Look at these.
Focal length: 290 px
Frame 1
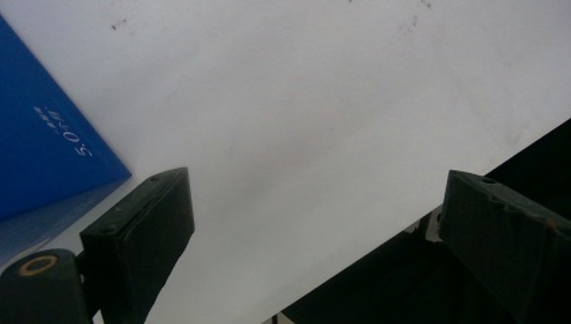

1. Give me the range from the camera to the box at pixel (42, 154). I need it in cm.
Maybe 13.6 centimeters.
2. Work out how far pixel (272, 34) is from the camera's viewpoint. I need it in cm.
I'd estimate 19.0 centimeters.
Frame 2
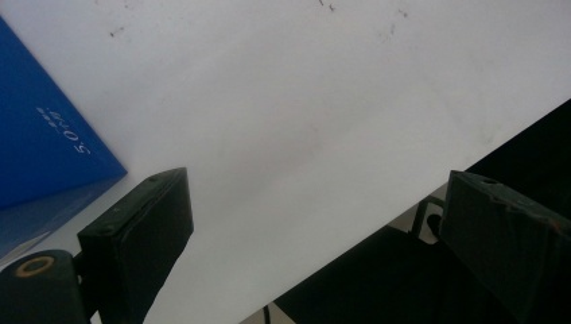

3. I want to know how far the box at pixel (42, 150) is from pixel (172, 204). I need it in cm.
Roughly 10.9 centimeters.
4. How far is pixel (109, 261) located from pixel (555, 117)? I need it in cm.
42.6 centimeters or so.
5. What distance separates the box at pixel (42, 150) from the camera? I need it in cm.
14.7 centimeters from the camera.
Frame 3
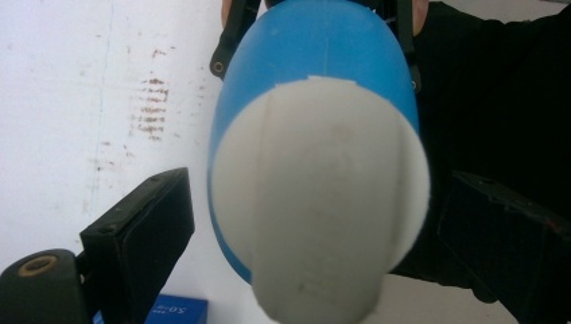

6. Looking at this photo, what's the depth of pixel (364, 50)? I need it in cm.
9.5 centimeters or so.
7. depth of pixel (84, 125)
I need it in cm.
It's roughly 34.7 centimeters from the lens.
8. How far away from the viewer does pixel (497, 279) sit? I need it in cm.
Looks like 7.3 centimeters.
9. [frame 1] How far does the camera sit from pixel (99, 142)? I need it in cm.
Roughly 18.5 centimeters.
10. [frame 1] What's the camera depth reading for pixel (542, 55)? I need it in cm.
Around 19.9 centimeters.
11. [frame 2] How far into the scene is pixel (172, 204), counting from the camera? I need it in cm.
It's roughly 8.7 centimeters from the lens.
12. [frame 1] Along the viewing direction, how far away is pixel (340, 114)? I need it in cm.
The camera is 19.8 centimeters from pixel (340, 114).
